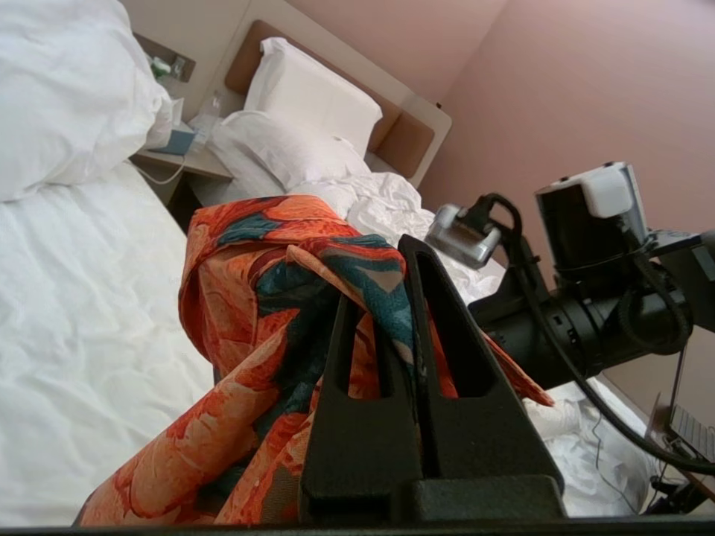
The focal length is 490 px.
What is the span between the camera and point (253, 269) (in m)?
0.132

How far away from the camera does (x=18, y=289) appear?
58.6 cm

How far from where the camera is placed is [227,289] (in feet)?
0.466

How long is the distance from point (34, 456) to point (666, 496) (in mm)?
1572

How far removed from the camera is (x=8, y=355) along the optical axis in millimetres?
513

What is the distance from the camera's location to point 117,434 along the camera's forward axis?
51.5 cm

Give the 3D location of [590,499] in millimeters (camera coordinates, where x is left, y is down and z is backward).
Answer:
(-565, 563, -1166)

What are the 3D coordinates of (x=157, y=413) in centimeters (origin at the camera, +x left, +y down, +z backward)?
(23.4, 17.0, -55.5)

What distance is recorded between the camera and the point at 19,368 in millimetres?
509

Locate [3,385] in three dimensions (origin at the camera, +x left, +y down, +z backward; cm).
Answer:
(36.5, 12.2, -48.6)

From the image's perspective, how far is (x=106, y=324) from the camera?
624 mm

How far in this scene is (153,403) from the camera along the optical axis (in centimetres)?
56.3

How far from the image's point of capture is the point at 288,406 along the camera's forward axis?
11.4cm

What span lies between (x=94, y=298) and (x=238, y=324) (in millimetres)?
596
